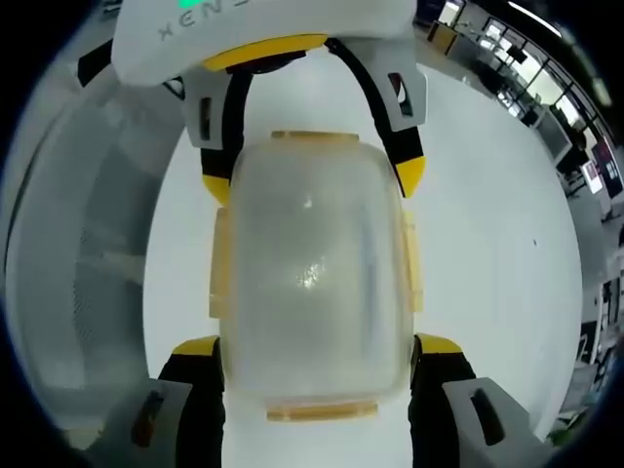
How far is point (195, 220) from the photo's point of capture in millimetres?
183

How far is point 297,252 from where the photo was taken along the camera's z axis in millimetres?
121

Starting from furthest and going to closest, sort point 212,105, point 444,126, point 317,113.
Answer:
1. point 444,126
2. point 317,113
3. point 212,105

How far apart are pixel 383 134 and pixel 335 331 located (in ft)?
0.37

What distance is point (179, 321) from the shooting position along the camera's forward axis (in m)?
0.15

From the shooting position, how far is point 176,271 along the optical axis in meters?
0.17

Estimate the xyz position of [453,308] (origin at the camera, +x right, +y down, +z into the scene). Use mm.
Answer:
(150, 75, 178)

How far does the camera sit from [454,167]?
0.769 ft

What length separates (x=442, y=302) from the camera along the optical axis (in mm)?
179

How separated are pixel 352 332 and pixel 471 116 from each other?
49.8 cm

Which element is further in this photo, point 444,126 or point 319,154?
point 444,126

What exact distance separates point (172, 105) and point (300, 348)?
34.9 centimetres

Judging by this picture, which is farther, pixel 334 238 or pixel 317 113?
pixel 317 113

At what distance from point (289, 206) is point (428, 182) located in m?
0.19

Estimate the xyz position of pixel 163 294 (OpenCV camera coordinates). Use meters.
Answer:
(-0.150, 0.055, 0.159)

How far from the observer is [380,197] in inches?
5.20

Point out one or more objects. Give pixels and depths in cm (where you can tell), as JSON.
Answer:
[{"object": "container", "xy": [312, 273], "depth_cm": 11.8}, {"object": "chair", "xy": [78, 253]}]

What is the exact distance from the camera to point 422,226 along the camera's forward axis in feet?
0.66
